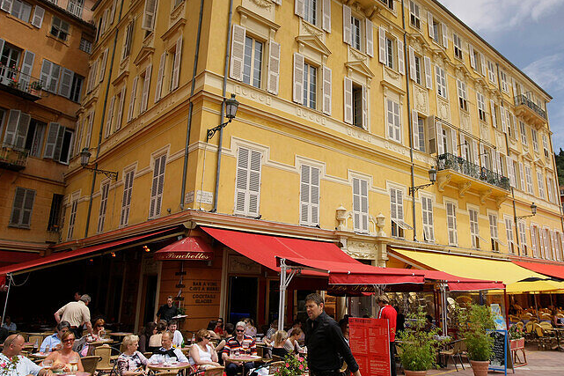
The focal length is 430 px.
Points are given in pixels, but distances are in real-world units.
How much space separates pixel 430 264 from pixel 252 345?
699 centimetres

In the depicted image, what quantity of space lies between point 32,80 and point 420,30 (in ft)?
57.4

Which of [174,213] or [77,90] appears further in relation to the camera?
[77,90]

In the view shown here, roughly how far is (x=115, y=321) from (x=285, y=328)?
616 cm

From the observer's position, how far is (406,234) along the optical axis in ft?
51.7

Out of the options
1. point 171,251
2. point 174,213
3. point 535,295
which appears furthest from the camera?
point 535,295

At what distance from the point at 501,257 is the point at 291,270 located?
15.2 metres

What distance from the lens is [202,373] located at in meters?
7.28

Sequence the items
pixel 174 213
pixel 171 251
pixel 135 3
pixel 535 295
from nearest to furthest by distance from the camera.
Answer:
pixel 171 251, pixel 174 213, pixel 135 3, pixel 535 295

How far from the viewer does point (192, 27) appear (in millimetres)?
13016

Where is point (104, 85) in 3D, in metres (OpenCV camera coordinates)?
(-7.31, -4.33, 19.17)

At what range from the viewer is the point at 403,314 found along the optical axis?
14569mm

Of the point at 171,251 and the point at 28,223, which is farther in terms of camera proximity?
the point at 28,223

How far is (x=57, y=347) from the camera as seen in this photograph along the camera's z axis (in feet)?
25.6

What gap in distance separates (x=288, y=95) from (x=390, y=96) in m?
5.38

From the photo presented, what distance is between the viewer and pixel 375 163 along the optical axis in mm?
15358

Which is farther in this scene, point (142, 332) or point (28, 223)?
point (28, 223)

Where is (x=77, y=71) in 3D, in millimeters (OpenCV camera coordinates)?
(-9658, -5655, 22166)

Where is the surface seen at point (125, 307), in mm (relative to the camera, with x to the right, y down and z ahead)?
(-4796, 3730, 14531)

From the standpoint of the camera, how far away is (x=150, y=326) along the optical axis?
10.6 metres

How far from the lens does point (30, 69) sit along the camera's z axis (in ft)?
66.9

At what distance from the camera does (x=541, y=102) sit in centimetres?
2879

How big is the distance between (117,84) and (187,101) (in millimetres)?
7087
